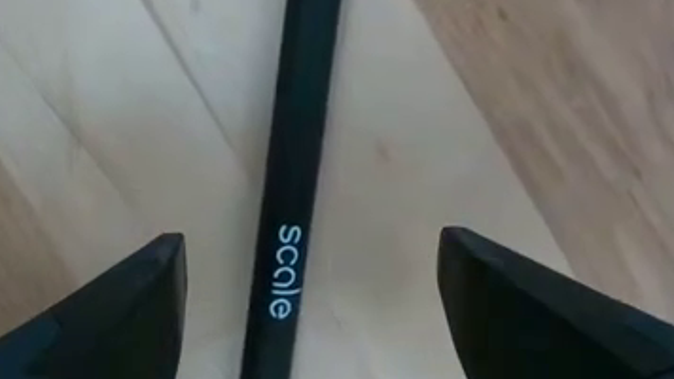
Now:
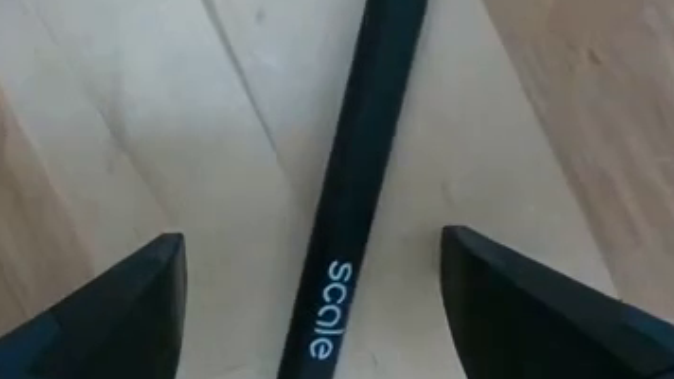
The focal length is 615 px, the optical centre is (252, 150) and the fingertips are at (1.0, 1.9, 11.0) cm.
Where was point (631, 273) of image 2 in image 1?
[558, 211]
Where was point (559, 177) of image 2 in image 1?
[482, 125]
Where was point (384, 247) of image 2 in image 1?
[329, 204]
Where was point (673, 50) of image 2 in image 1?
[571, 1]
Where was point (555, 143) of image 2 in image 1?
[475, 94]
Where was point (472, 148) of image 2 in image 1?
[400, 105]
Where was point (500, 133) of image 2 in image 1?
[424, 89]
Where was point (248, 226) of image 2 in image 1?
[203, 203]
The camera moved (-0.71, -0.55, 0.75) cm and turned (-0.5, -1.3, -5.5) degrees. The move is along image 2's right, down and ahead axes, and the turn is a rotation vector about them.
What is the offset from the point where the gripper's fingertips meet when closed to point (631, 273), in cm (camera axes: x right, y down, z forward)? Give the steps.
Same point in image 1: (558, 211)
Lens distortion: small
With the camera's turn undone = (558, 211) rotated by (0.5, 1.3, 5.5) degrees = (568, 236)
Shift in x = 568 - 631 = -63 px
Pixels from centre = 568 - 252 = 316 px
Depth = (focal length × move right - pixels from centre × move ahead) / shift = (615 × (-0.71) - 316 × 0.75) / (-63) = (-436.65 - 237) / (-63) = -673.65 / (-63) = 10.7 cm
Right of the camera = (x - centre x) × depth / focal length = (631 - 252) × 10.7 / 615 = 6.6 cm
Down from the camera = (y - centre y) × depth / focal length = (273 - 150) × 10.7 / 615 = 2.1 cm
Offset = (right, down, depth) - fingertips = (6.6, 2.1, 10.7) - (1.0, 1.9, 11.0) = (5.6, 0.2, -0.3) cm
Is that point where the fingertips would close? no
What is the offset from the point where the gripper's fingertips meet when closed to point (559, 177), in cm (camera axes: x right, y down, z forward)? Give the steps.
Same point in image 1: (482, 125)
Lens distortion: small
With the camera's turn undone = (482, 125) rotated by (0.5, 1.3, 5.5) degrees = (500, 142)
Shift in x = 500 - 559 = -59 px
Pixels from centre = 500 - 252 = 248 px
Depth = (focal length × move right - pixels from centre × move ahead) / shift = (615 × (-0.71) - 248 × 0.75) / (-59) = (-436.65 - 186) / (-59) = -622.65 / (-59) = 10.6 cm
Right of the camera = (x - centre x) × depth / focal length = (559 - 252) × 10.6 / 615 = 5.3 cm
Down from the camera = (y - centre y) × depth / focal length = (177 - 150) × 10.6 / 615 = 0.5 cm
Offset = (right, down, depth) - fingertips = (5.3, 0.5, 10.6) - (1.0, 1.9, 11.0) = (4.3, -1.4, -0.4) cm
Is that point where the fingertips would close? maybe
